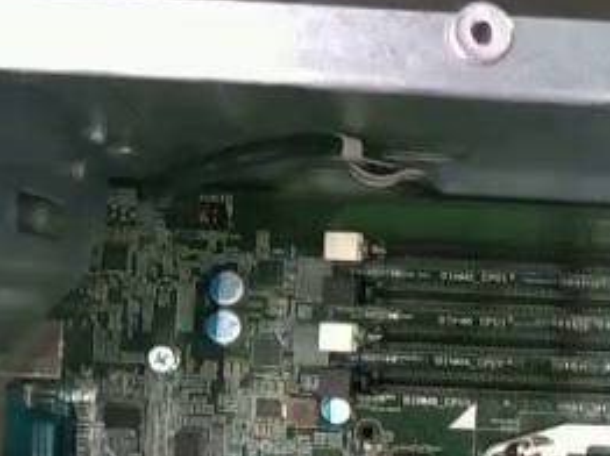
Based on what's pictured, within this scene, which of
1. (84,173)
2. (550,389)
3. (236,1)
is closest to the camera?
(236,1)

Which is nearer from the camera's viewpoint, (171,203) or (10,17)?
(10,17)

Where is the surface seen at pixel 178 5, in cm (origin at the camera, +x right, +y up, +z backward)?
(-1.0, 1.8, -7.5)

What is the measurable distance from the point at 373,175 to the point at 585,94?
130mm

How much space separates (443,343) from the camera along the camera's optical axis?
0.726 feet

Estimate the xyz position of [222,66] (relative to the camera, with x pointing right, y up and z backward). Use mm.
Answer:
(-7, 13, -75)

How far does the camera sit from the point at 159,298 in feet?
0.740

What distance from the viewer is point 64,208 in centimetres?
15.4

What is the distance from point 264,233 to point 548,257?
6.9 centimetres

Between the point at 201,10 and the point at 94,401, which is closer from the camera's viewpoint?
the point at 201,10

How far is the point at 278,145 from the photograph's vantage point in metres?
0.168

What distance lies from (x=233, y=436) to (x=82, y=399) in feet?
0.123

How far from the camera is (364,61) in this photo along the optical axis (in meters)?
0.075

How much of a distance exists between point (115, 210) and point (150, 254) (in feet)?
0.045

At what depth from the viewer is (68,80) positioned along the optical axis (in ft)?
0.268

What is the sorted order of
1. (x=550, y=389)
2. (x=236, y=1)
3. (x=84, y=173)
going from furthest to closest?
1. (x=550, y=389)
2. (x=84, y=173)
3. (x=236, y=1)

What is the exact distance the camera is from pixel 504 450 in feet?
0.722

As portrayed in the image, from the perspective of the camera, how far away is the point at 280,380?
0.733 feet

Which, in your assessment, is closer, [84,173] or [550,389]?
[84,173]

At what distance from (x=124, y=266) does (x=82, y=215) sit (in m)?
0.059

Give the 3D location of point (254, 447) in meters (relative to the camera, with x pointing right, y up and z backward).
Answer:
(-0.012, -0.053, -0.222)

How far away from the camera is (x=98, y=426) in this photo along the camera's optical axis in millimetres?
223
